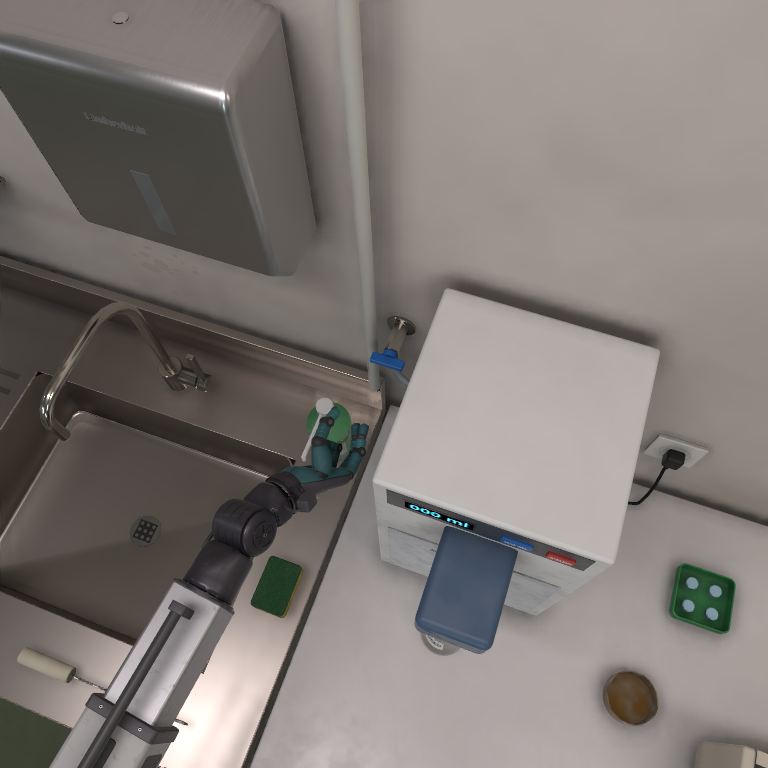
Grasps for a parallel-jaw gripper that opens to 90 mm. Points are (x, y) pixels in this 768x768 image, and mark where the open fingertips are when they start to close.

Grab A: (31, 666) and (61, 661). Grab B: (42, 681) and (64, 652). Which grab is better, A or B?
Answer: B

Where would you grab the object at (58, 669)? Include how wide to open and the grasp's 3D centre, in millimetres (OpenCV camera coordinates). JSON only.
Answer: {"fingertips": [[44, 680], [59, 652]], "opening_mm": 48, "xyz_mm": [-587, 499, 1212]}

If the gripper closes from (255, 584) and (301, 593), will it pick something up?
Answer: Yes

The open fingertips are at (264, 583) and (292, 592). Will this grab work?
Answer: No

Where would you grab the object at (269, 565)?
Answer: [[257, 579], [300, 596]]

